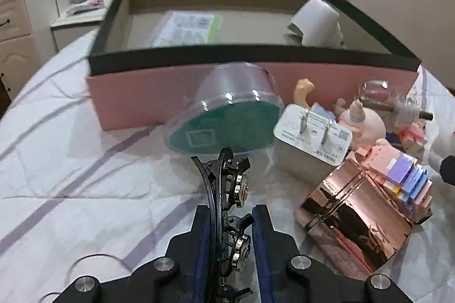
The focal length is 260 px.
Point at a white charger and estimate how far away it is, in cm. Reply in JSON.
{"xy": [311, 145], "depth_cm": 12.7}
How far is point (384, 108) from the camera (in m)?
0.178
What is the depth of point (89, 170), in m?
0.145
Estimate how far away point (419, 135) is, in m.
0.186
